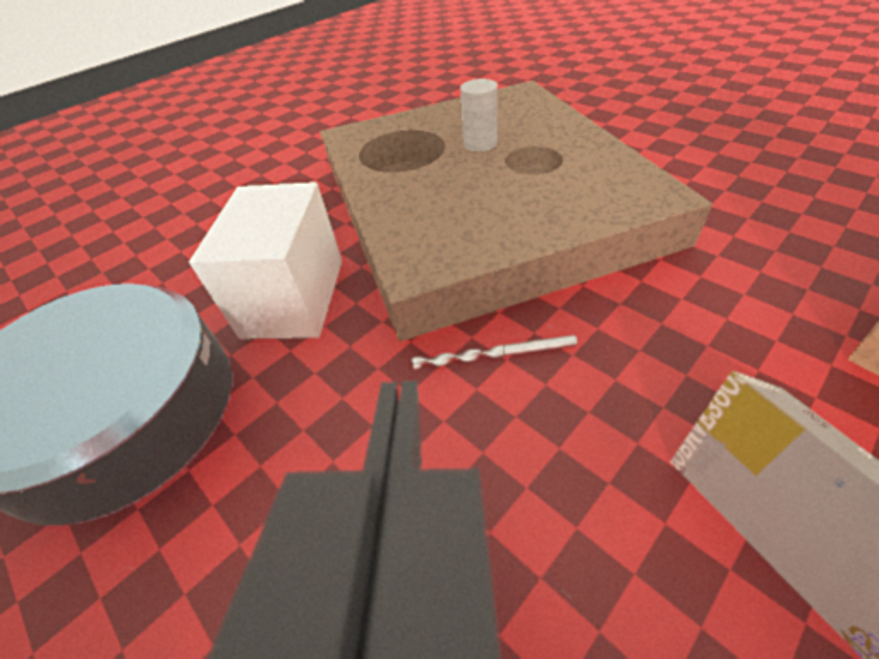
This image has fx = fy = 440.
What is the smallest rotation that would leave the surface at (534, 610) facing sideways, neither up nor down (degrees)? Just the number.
90

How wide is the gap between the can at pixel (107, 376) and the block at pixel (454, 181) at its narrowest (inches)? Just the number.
2.7

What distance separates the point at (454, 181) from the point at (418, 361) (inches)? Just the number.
4.0

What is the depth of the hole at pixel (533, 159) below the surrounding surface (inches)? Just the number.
0.4

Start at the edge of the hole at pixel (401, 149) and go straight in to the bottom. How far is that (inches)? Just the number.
0.8

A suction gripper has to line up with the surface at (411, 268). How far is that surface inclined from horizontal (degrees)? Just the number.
0

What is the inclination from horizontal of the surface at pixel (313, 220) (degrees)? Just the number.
90

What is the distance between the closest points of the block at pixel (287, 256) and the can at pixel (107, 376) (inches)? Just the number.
0.3

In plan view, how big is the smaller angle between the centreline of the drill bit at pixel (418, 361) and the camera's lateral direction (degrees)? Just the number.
6

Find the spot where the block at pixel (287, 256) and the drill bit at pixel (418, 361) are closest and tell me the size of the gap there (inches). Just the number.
1.8

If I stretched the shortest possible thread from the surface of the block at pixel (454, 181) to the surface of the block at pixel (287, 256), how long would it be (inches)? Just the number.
0.5

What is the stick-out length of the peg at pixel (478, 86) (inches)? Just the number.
1.2

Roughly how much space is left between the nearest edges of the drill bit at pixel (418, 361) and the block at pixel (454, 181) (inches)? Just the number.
0.5

